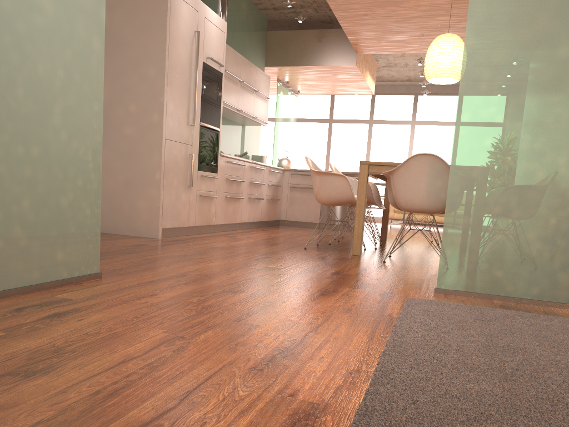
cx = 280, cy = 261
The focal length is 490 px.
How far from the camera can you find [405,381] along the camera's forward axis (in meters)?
1.26

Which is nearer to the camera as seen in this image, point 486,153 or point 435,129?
point 486,153

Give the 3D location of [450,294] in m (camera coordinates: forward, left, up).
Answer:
(2.67, -0.93, -0.18)

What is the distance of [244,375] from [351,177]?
3849mm

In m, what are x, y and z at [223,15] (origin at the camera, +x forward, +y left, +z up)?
(6.08, 0.72, 3.05)

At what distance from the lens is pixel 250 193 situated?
6477 millimetres

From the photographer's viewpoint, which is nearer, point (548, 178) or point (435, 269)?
point (548, 178)

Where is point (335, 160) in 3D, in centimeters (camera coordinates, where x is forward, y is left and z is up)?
(1253, -139, 256)

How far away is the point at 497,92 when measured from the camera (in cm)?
251

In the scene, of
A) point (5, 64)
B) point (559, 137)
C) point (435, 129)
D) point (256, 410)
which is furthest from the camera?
point (435, 129)

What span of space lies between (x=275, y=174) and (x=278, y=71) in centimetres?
239

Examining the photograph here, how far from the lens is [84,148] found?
2241mm

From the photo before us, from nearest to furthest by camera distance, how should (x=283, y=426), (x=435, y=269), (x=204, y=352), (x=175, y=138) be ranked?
(x=283, y=426)
(x=204, y=352)
(x=435, y=269)
(x=175, y=138)

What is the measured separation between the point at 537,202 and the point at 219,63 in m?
3.72

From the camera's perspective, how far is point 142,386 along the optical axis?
3.80 ft

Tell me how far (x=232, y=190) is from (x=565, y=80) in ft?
13.2

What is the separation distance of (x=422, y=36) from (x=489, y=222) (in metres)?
5.19

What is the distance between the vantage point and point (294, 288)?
254 cm

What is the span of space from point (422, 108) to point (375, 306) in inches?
421

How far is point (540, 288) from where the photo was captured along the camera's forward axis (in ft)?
8.32

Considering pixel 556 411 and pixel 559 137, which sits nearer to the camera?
pixel 556 411

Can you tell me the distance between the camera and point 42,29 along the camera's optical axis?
6.39 ft

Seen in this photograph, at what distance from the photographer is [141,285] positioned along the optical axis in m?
2.33
